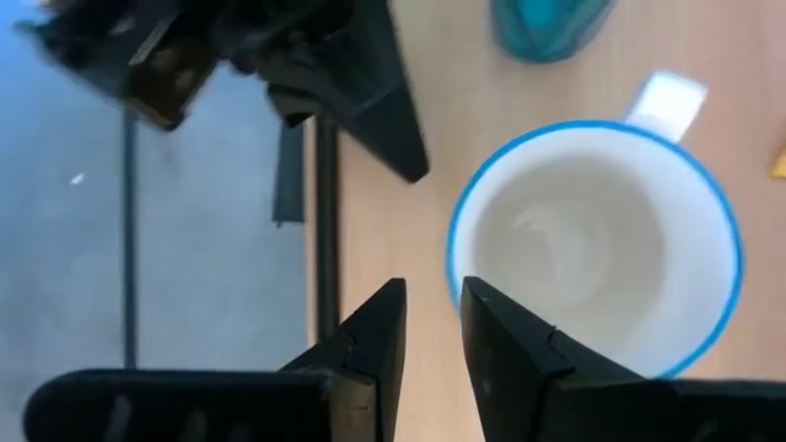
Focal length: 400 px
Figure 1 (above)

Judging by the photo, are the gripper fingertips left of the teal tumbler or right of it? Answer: left
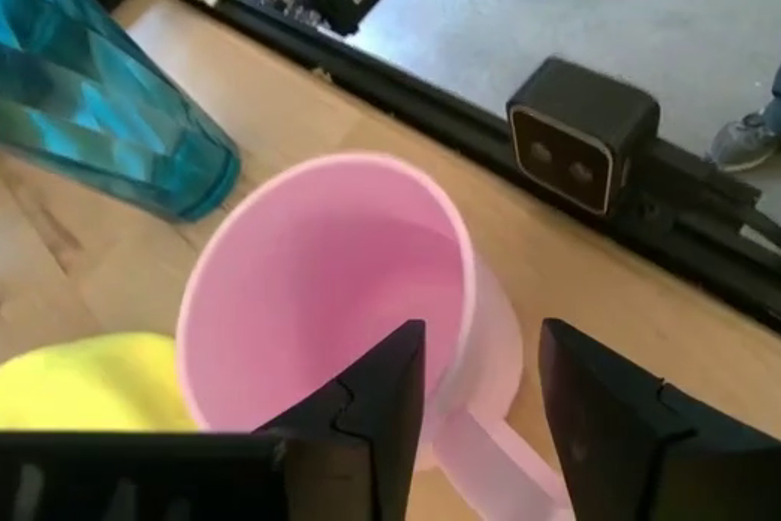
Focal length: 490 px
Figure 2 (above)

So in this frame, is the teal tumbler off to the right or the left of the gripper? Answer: left
